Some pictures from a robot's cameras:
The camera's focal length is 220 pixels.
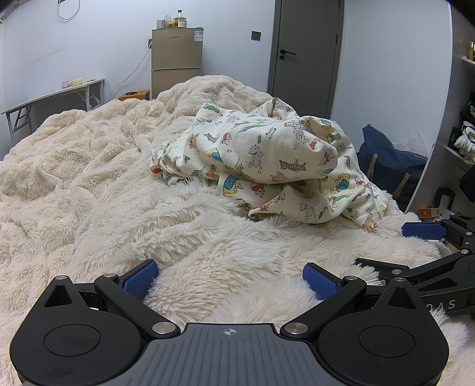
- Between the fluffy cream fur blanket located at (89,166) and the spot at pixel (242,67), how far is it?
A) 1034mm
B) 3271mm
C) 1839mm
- C
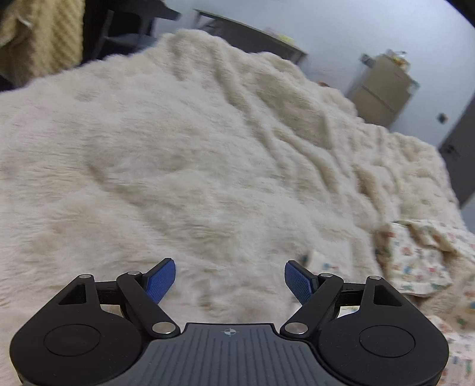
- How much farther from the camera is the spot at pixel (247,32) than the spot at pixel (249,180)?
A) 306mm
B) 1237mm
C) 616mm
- B
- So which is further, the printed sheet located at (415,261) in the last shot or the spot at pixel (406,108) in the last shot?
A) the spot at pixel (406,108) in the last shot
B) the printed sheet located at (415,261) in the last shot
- A
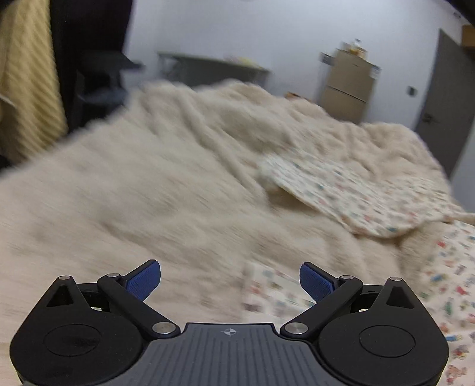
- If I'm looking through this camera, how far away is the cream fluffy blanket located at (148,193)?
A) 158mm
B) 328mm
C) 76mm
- B
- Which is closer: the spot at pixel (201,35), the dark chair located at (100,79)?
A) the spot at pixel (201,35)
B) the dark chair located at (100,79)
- B
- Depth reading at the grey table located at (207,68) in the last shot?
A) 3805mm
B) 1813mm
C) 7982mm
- B
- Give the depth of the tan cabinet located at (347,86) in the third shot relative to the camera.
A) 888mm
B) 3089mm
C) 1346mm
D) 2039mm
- C
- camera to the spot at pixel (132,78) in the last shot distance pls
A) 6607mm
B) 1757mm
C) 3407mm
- B
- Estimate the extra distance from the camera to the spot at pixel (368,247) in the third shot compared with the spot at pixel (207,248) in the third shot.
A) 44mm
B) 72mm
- A
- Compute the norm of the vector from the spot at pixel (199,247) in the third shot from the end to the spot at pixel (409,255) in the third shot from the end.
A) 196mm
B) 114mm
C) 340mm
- A
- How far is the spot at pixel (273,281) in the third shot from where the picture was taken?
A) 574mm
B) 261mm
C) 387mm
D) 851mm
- B
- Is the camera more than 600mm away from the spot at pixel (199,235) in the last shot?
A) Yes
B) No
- B
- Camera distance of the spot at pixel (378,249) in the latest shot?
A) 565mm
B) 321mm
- B
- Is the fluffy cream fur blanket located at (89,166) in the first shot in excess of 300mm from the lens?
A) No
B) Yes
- B
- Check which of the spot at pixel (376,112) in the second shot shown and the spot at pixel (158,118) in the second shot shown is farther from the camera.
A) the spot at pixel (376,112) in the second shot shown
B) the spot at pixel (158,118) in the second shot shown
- A
